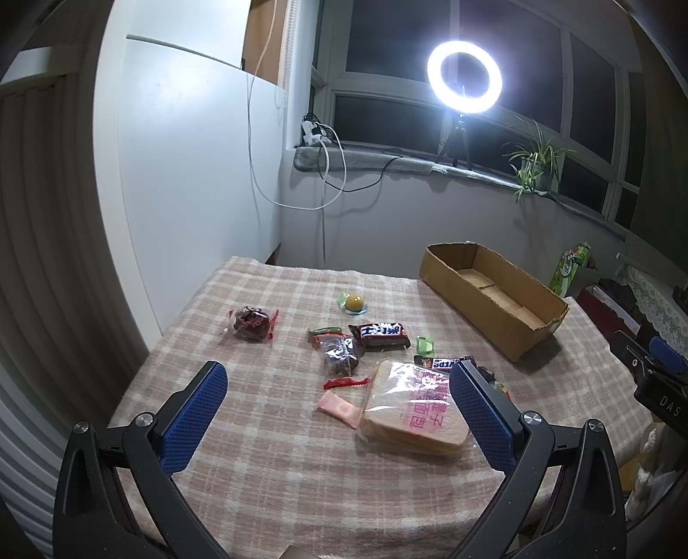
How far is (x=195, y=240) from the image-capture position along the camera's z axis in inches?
14.74

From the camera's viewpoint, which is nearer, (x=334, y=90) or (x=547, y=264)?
(x=547, y=264)

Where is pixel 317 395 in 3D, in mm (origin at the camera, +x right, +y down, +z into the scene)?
(-22, 113, 254)

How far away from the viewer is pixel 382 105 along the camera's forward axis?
1.24 meters

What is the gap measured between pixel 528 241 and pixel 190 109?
41.14 inches

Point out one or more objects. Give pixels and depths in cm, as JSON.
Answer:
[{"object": "yellow jelly cup", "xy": [353, 302], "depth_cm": 38.0}, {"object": "checked tablecloth", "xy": [267, 451], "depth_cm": 19.4}, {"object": "lone dark sweet", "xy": [252, 323], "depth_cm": 30.7}, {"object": "bagged bread slice", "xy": [412, 408], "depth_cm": 20.7}]

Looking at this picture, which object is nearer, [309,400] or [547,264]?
[309,400]

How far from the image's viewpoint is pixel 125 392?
8.28 inches

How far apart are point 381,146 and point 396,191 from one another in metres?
0.78

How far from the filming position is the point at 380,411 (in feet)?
0.67

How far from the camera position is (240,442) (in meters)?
0.20

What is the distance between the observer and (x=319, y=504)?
0.16 meters

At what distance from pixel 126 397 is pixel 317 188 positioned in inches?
29.14

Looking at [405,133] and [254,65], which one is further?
[405,133]

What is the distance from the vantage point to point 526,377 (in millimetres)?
278

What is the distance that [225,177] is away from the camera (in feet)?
1.42

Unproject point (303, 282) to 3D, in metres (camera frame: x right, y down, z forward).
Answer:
(-0.059, -0.006, 0.436)

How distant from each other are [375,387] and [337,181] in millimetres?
672
